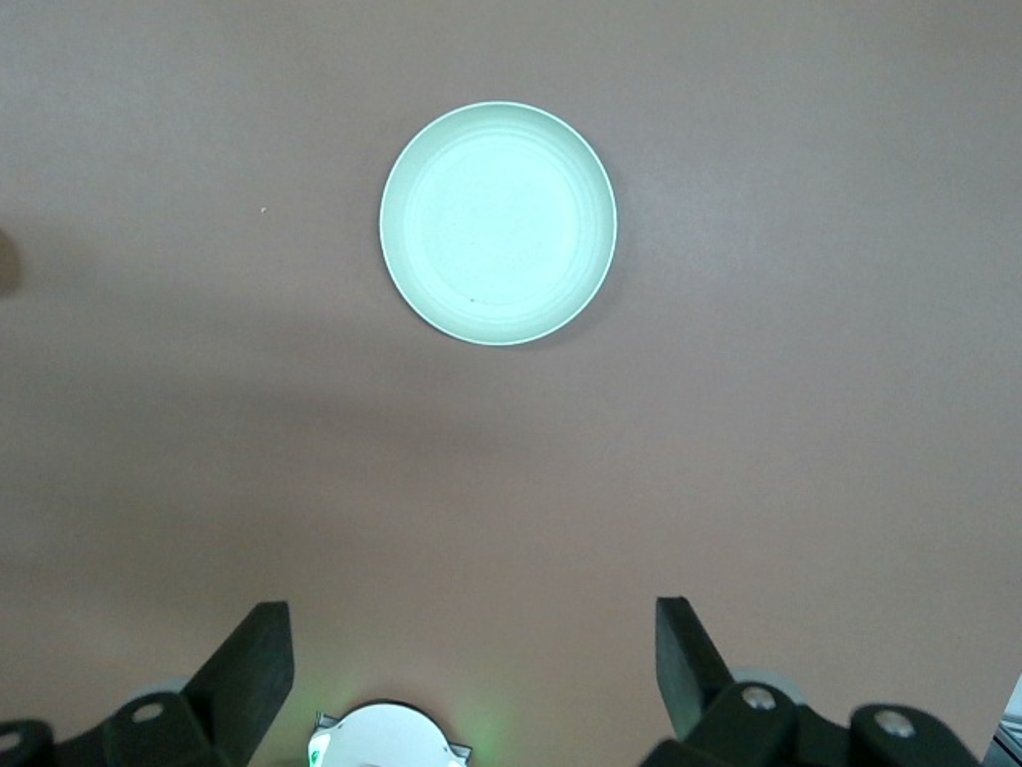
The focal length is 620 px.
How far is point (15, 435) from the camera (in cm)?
65.8
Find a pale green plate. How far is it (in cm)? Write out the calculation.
Position in the image: (499, 224)
Edge pixels: (498, 103), (498, 345)
Apparent size = 345 - 103 = 242 px
Real size ≈ 22.9 cm
Depth = focal length * real size / apparent size = 620 * 22.9 / 242 = 58.7 cm
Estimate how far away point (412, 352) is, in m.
0.632
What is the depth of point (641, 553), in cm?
66.8
